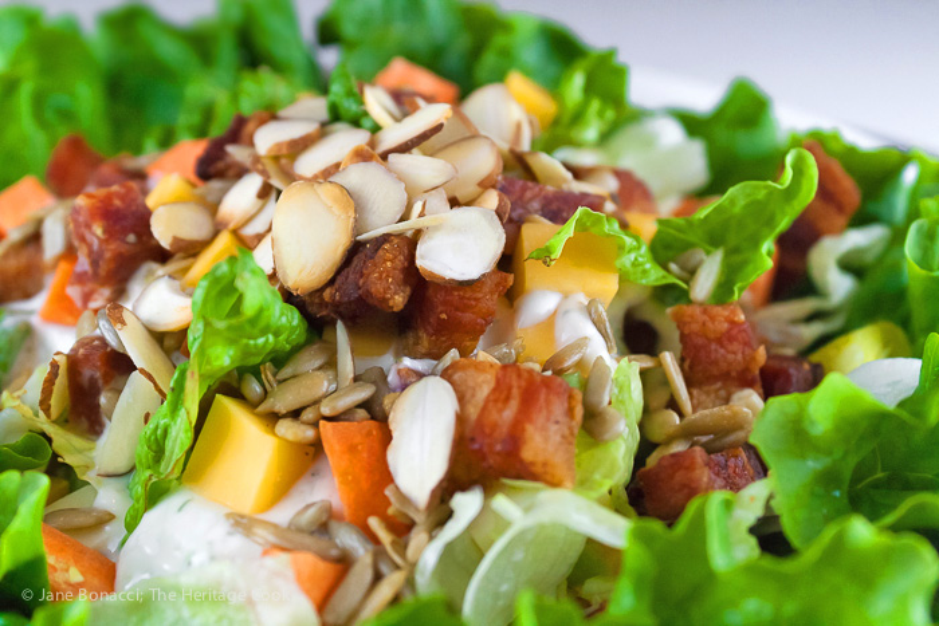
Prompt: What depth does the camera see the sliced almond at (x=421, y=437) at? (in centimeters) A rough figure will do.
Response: 15

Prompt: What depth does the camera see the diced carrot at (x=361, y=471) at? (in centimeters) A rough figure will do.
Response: 15

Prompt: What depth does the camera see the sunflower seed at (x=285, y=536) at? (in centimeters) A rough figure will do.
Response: 15

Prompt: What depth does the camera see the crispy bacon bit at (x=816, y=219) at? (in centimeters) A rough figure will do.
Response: 21

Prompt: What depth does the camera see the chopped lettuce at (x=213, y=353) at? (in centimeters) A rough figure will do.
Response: 15

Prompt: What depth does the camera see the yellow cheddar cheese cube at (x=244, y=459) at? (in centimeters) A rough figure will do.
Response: 15

